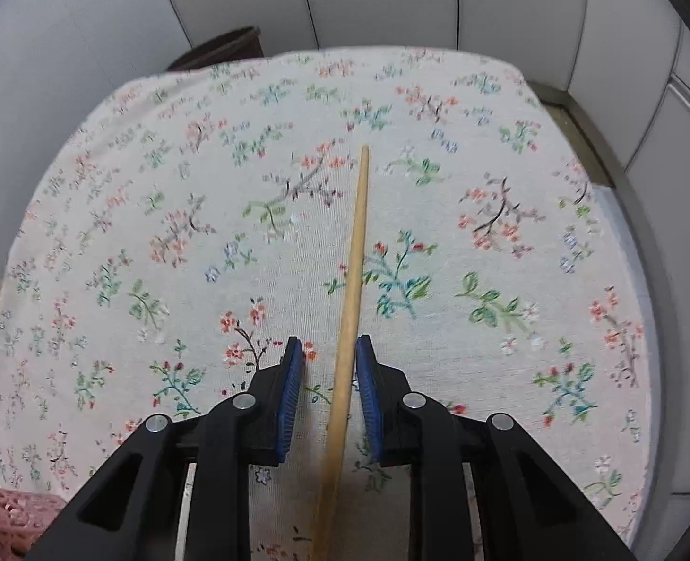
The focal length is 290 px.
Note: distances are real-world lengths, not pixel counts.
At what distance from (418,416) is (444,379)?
0.165ft

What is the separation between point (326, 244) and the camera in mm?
152

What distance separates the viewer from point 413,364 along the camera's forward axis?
0.400ft

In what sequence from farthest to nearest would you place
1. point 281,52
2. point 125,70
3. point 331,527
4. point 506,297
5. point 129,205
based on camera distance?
1. point 281,52
2. point 125,70
3. point 129,205
4. point 506,297
5. point 331,527

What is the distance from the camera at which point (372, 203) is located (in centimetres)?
15.9

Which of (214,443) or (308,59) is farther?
(308,59)

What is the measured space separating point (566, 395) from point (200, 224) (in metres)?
0.231

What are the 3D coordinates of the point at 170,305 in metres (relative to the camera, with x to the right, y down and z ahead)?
(-0.103, 0.015, 0.150)

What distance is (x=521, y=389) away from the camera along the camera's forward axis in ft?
0.354

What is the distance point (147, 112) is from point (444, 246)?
0.382 m

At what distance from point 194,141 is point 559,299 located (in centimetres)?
29.6

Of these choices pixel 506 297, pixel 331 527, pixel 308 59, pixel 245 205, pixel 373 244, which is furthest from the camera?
pixel 308 59

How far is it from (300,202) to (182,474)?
0.148m

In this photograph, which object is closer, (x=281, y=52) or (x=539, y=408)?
(x=539, y=408)

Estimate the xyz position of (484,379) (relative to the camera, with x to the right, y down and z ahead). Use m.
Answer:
(0.062, 0.044, 0.114)

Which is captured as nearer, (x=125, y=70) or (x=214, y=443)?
(x=214, y=443)

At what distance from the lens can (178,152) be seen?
21.3 centimetres

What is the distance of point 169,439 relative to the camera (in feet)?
0.193

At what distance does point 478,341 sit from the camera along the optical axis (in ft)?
0.398

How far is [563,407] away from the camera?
99mm

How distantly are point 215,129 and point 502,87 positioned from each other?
0.272 metres

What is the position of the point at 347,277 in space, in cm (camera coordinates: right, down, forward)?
(0.1, -0.1, 14.2)

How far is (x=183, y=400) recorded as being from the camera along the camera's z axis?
4.95 inches
